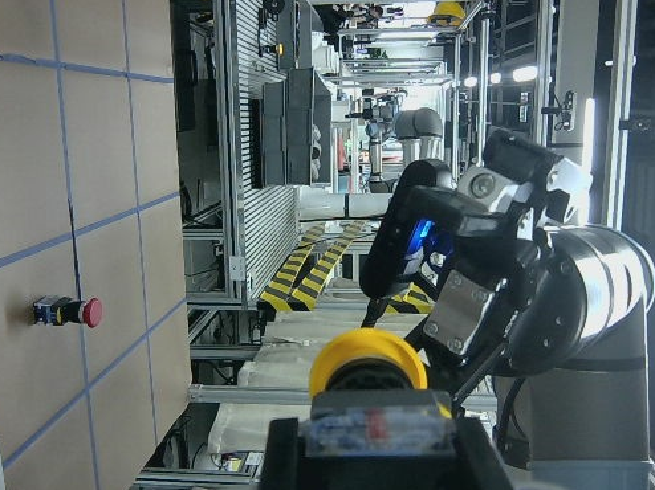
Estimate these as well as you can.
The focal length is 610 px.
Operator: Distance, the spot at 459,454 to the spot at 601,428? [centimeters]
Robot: 29.8
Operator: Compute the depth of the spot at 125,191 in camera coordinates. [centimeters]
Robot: 108.2
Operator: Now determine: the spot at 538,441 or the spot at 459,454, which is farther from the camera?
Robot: spot at 538,441
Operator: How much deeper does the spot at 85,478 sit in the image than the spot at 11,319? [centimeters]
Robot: 19.8
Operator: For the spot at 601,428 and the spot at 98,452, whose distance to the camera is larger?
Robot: spot at 98,452
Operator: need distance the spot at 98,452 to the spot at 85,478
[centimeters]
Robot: 5.2
